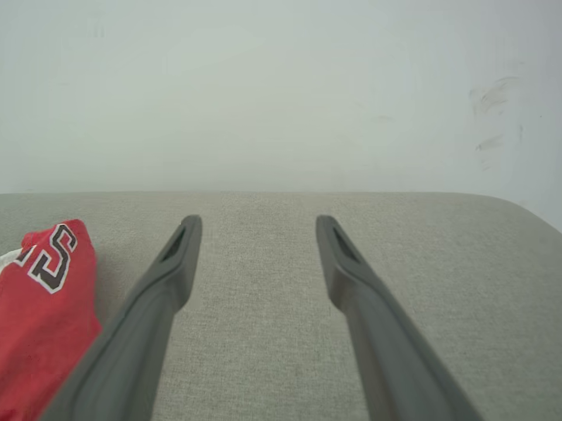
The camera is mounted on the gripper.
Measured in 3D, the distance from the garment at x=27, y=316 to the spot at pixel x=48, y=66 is 620 mm.
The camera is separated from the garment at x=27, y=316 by 156 mm.
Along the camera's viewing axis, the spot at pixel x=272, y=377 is 211 mm out.
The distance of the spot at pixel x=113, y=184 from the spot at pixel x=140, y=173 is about 87 mm.
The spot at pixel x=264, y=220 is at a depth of 383 mm.
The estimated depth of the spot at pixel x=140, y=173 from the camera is 656 mm.
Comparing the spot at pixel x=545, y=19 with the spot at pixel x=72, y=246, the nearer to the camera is the spot at pixel x=72, y=246.
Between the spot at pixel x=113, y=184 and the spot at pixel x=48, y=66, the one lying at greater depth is the spot at pixel x=113, y=184.
